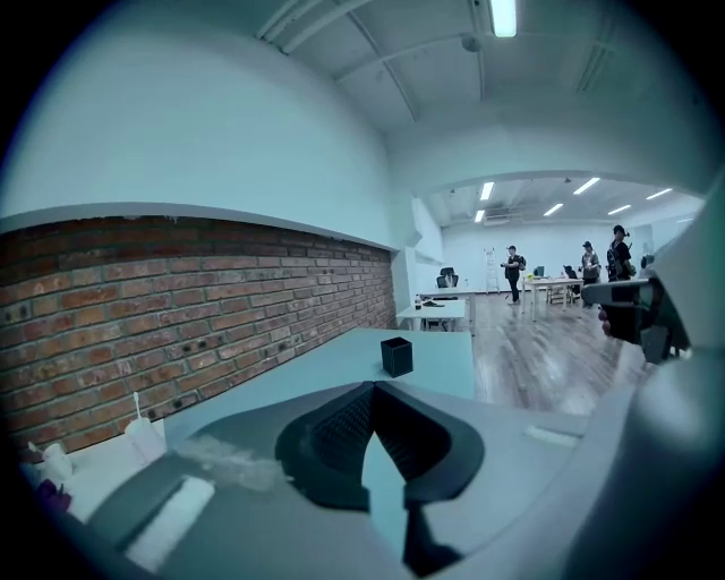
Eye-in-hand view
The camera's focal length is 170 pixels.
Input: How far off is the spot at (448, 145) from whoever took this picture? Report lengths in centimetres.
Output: 144.6 centimetres
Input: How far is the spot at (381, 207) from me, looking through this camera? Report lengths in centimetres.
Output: 152.6 centimetres
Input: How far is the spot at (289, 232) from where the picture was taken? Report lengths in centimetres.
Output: 82.8 centimetres
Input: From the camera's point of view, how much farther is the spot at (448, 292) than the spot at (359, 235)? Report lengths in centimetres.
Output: 146.6 centimetres
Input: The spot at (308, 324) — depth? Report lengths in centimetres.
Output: 91.5 centimetres
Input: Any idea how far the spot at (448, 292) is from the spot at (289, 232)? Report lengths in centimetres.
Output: 252.6 centimetres
